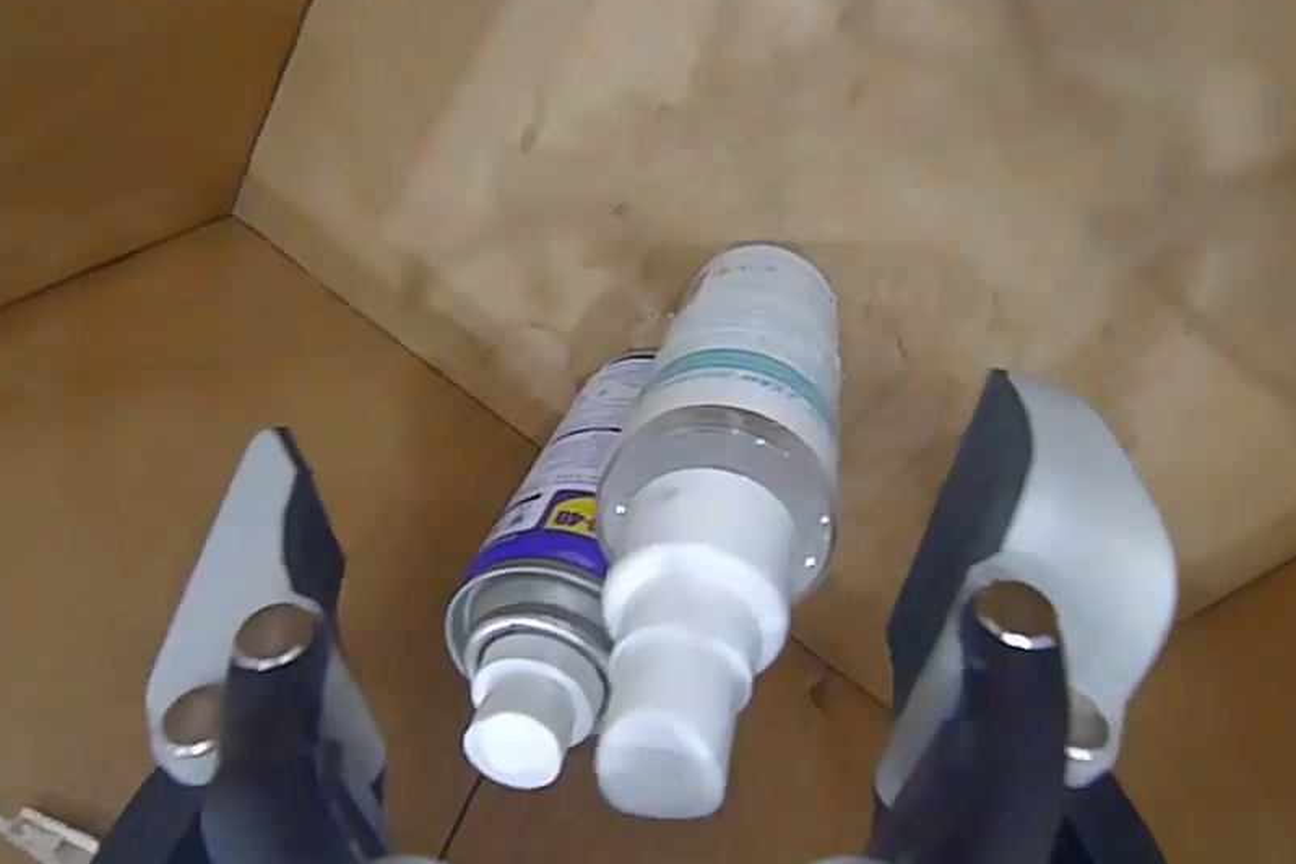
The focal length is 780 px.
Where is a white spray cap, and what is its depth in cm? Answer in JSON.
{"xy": [700, 591], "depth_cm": 10.6}
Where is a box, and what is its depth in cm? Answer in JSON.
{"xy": [56, 2], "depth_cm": 12.7}
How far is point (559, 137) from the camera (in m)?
0.202
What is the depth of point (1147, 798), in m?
0.200
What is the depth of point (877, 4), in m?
0.172
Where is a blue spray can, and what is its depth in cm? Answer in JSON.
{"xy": [548, 528], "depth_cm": 15.6}
